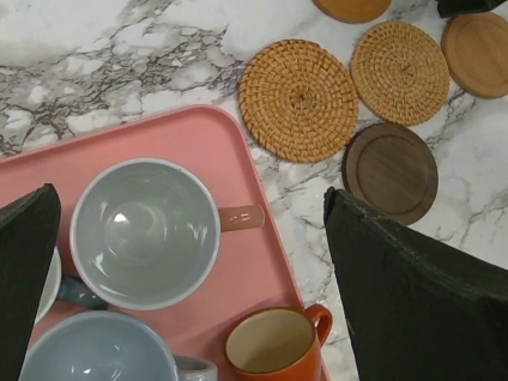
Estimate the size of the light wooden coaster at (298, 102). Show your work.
Physical size ≈ 10.5 cm
Edges: (258, 54), (339, 149)
Size in the image = √((339 - 258)² + (149 - 54)²) = 125 px
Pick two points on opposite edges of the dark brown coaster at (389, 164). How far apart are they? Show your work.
Physical size ≈ 8.8 cm
Edges: (351, 143), (435, 195)
Size in the image = √((435 - 351)² + (195 - 143)²) = 99 px
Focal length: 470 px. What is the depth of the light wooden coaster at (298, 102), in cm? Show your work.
Depth = focal length × physical size / size in the image = 470 × 10.5 / 125 = 39.5 cm
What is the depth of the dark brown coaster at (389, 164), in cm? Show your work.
Depth = focal length × physical size / size in the image = 470 × 8.8 / 99 = 41.8 cm
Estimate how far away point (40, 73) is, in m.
0.363
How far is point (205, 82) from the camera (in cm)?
38.9
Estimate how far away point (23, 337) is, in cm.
12.1
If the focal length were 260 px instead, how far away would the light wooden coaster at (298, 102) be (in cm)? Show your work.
Depth = focal length × physical size / size in the image = 260 × 10.5 / 125 = 21.8 cm
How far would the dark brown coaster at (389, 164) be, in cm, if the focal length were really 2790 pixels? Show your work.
Depth = focal length × physical size / size in the image = 2790 × 8.8 / 99 = 248.0 cm
